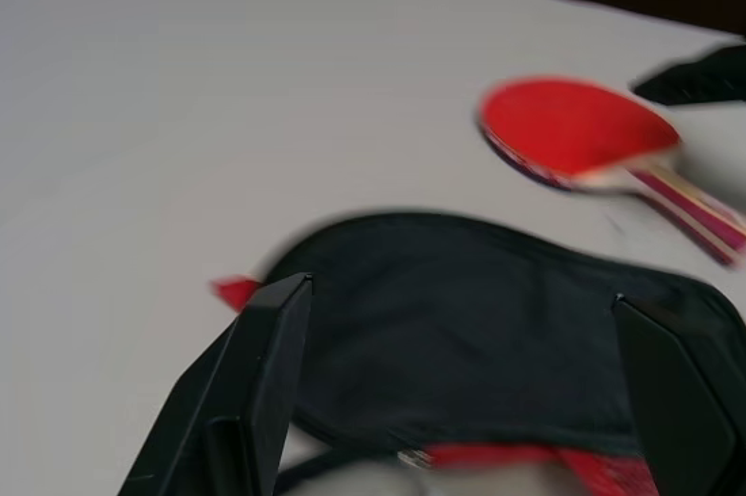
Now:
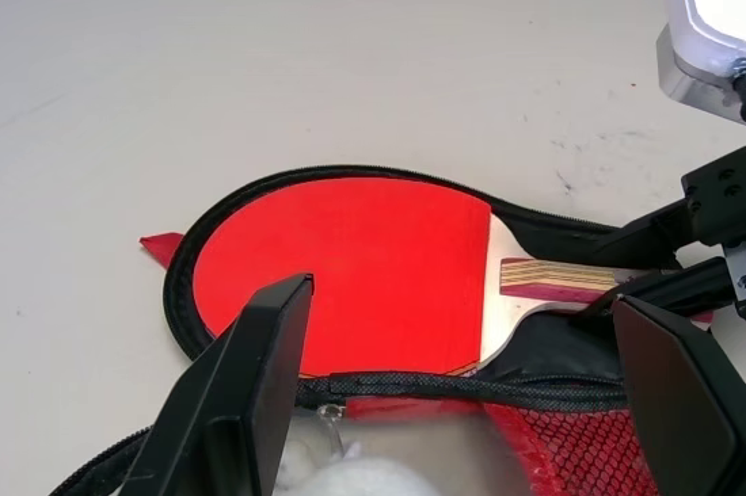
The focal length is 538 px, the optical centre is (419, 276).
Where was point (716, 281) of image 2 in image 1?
moved
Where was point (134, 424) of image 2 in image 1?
hidden
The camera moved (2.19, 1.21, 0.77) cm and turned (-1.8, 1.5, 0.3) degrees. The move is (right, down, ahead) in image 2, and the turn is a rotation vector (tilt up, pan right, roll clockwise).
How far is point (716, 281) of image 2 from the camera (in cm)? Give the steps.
In image 1: it moved, so can't triangulate
Estimated depth ≈ 21.8 cm
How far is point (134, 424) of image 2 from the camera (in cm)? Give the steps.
In image 1: hidden, so can't triangulate
Estimated depth ≈ 21.8 cm
